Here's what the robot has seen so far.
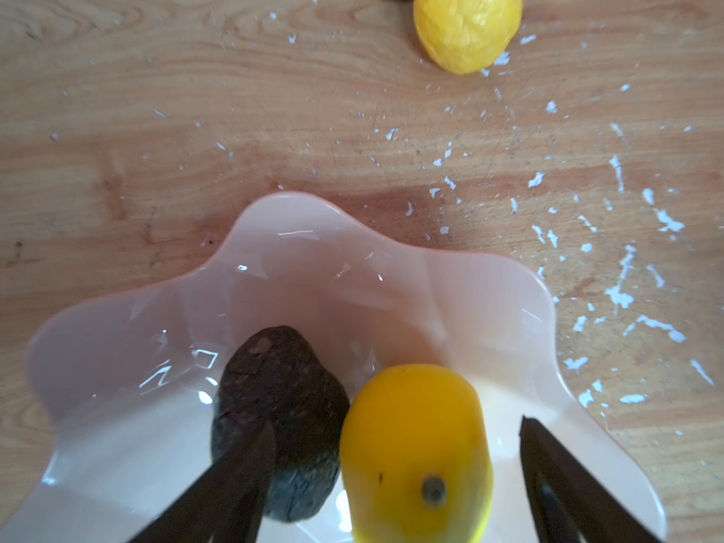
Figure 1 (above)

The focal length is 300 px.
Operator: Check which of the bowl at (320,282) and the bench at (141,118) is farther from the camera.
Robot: bench
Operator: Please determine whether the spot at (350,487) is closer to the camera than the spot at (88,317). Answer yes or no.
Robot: yes
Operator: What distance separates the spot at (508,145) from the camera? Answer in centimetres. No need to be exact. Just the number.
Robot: 18
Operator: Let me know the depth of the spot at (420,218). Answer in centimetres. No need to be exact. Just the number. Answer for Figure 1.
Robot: 18
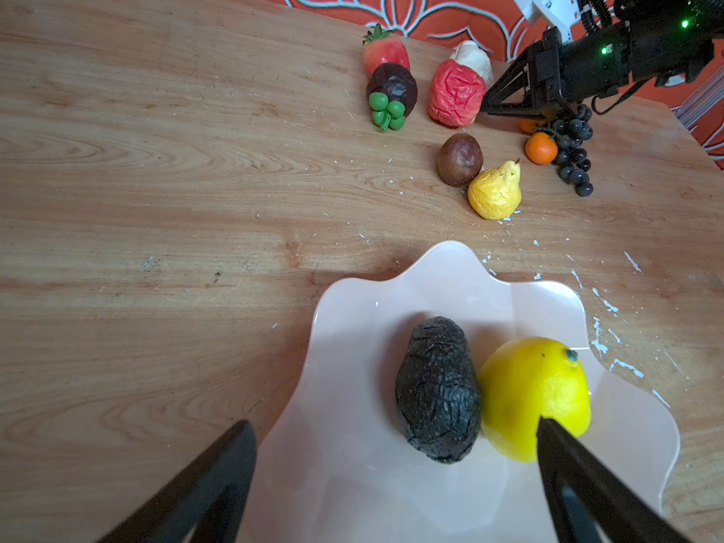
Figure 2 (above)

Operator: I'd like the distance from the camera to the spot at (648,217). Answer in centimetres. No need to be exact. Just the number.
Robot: 40
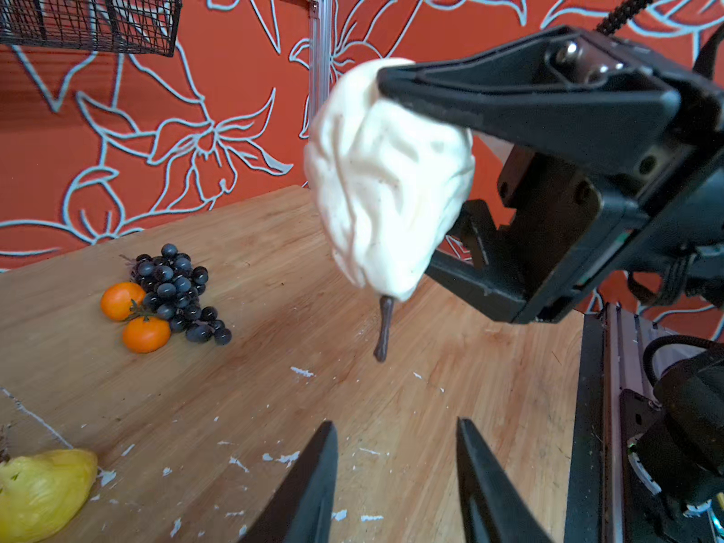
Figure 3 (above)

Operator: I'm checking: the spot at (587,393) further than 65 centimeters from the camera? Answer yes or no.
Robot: no
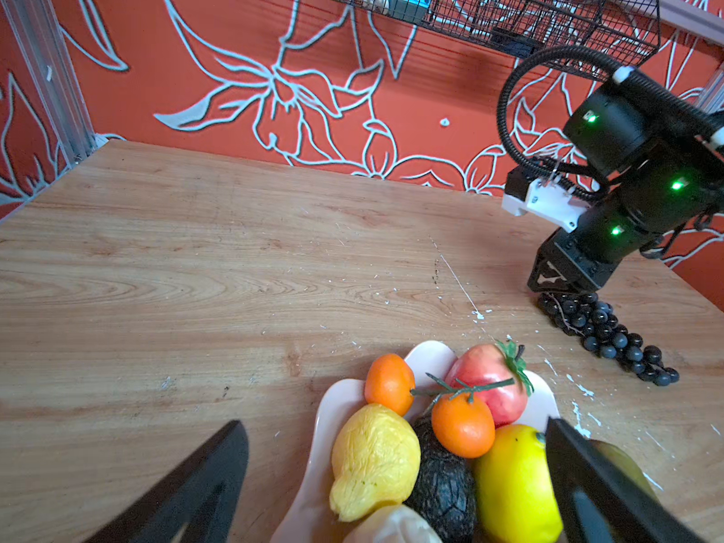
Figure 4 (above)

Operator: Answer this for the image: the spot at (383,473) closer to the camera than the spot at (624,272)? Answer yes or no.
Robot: yes
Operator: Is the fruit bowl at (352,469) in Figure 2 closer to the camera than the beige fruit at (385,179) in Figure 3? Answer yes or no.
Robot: no
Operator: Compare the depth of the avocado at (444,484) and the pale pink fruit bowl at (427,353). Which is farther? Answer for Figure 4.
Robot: pale pink fruit bowl
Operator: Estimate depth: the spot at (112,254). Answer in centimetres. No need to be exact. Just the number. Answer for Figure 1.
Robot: 19
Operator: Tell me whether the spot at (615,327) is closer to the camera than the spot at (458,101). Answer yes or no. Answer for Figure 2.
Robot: yes
